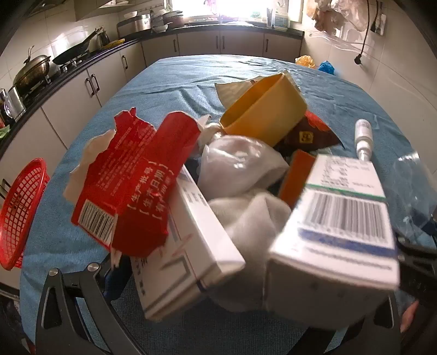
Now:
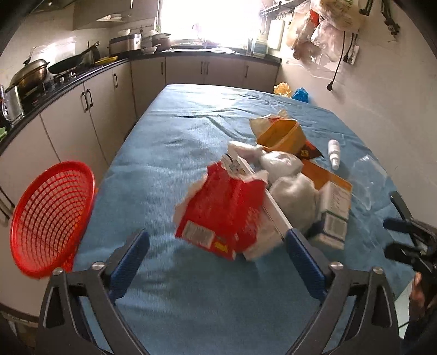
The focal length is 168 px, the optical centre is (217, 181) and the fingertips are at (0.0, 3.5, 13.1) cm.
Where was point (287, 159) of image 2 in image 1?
[241, 155]
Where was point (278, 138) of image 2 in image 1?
[246, 109]
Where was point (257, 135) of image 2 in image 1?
[226, 107]
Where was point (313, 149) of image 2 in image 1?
[325, 131]
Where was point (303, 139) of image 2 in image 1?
[300, 109]
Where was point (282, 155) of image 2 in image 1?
[239, 144]
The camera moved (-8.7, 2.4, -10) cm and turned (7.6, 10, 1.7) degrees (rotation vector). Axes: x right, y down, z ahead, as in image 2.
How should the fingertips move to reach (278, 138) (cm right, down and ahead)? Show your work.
In image 1: (246, 109)
Lens distortion: small
Corrected for the turn = (246, 109) rotated by (-7.6, -10, -1.7) degrees = (214, 135)
Parallax in x = 214 - 278 = -64 px
Pixels from centre = 214 - 217 = -3 px
Depth = (focal length × move right - pixels from centre × move ahead) / parallax = (168 × (-8.7) - (-3) × (-10)) / (-64) = (-1461.6 - 30) / (-64) = -1491.6 / (-64) = 23.3 cm
Right of the camera ≈ 9.1 cm
Down from the camera ≈ -6.4 cm
Offset = (right, down, depth) - fingertips = (9.1, -6.4, 23.3) - (0.0, 3.5, 13.1) = (9.1, -9.9, 10.2) cm
Is that point where the fingertips would close? no
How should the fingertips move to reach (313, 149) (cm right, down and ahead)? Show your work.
In image 1: (325, 131)
Lens distortion: too large to triangulate
Estimated depth ≈ 23.1 cm
Right of the camera ≈ 15.2 cm
Down from the camera ≈ -5.1 cm
Offset = (right, down, depth) - fingertips = (15.2, -5.1, 23.1) - (0.0, 3.5, 13.1) = (15.2, -8.6, 10.0) cm
Is that point where the fingertips would close? no
